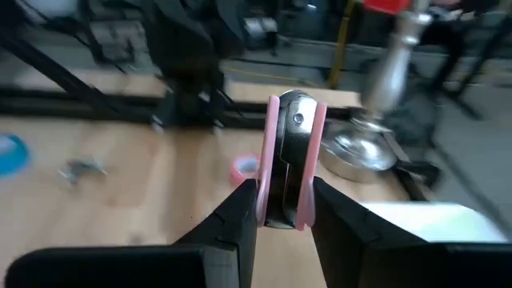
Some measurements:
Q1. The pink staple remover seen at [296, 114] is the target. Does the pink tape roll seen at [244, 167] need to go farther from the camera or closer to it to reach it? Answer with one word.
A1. closer

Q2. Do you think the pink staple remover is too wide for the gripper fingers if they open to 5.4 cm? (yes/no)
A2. No

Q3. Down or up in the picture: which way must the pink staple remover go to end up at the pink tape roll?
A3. down

